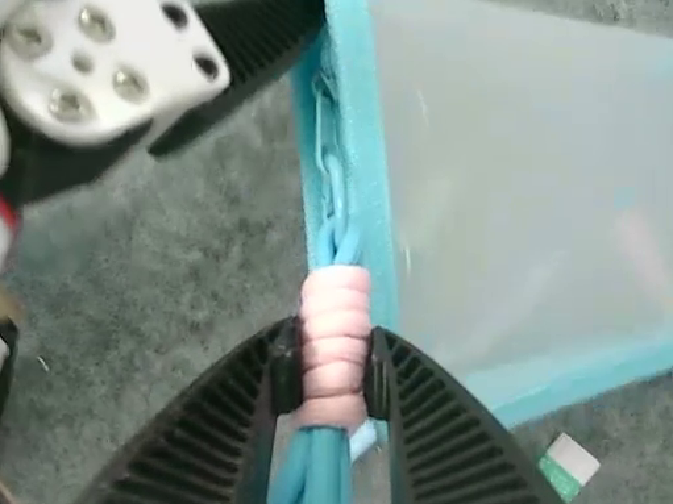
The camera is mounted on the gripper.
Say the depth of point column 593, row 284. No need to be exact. ~24 cm.
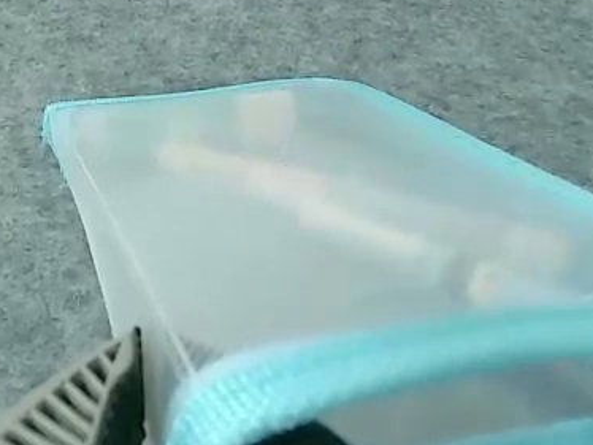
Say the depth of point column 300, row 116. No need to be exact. ~27 cm.
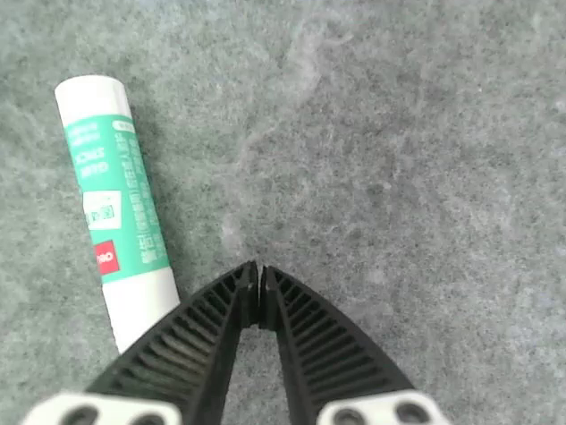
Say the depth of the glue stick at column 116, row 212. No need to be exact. ~12 cm.
